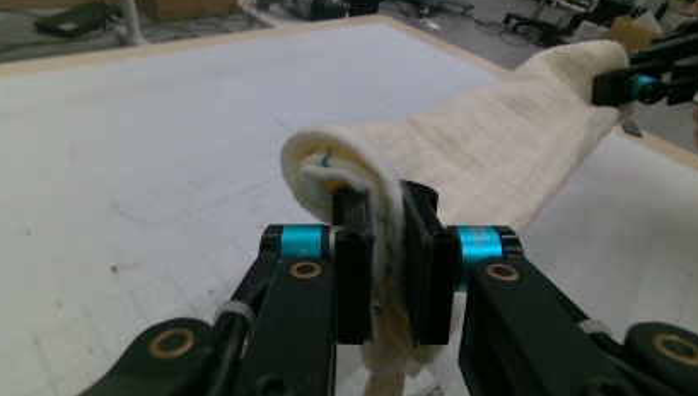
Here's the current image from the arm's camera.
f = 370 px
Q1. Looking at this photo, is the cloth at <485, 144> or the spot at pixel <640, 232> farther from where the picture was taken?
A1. The spot at pixel <640, 232>

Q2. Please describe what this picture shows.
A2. A black robotic gripper with blue accents holds one end of a cream-coloured cloth above a white tabletop, while a second gripper holds the other end.

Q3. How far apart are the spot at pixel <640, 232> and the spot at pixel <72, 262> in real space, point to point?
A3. 39.1 cm

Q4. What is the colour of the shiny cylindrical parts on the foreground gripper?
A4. Bright blue or turquoise

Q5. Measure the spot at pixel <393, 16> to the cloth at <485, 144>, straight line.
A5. 303.2 cm

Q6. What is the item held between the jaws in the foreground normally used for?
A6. Wiping or drying things

